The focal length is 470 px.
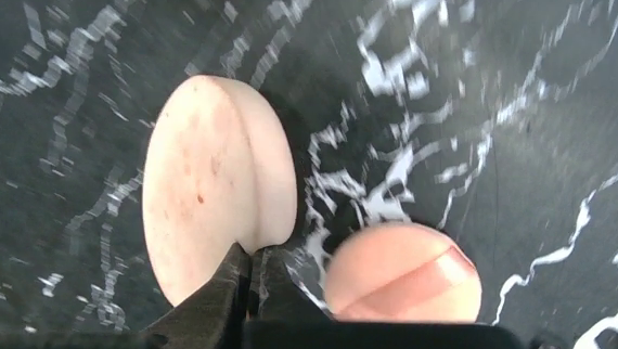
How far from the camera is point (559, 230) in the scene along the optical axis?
18.1 centimetres

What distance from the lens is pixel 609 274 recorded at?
18.0 centimetres

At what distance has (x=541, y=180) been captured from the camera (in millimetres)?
179

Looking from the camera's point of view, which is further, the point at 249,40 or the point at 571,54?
the point at 249,40

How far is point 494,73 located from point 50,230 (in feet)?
0.700

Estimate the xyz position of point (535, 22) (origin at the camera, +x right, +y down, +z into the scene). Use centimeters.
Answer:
(7.8, -5.2, 17.0)

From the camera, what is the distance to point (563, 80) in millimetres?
171

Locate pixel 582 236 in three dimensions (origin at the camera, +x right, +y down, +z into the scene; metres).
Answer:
(0.101, 0.023, 0.179)

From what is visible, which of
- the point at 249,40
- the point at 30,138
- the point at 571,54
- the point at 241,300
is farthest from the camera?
the point at 30,138

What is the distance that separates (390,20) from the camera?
0.179 m

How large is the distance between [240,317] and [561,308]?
0.492ft

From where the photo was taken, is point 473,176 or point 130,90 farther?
point 130,90

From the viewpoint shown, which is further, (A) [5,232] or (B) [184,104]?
(A) [5,232]

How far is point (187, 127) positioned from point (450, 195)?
10.3cm

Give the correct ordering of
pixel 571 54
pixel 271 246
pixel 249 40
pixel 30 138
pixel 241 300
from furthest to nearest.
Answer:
pixel 30 138
pixel 249 40
pixel 571 54
pixel 271 246
pixel 241 300

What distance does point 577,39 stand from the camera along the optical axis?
16.8 centimetres

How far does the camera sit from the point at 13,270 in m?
0.237

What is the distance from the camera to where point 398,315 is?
0.176 m

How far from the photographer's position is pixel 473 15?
17.3cm

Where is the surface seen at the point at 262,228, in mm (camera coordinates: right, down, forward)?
(-14, 16, 136)

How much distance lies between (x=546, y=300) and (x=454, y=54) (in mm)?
101

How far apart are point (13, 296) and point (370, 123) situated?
0.687 feet

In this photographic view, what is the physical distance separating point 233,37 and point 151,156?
0.060 meters
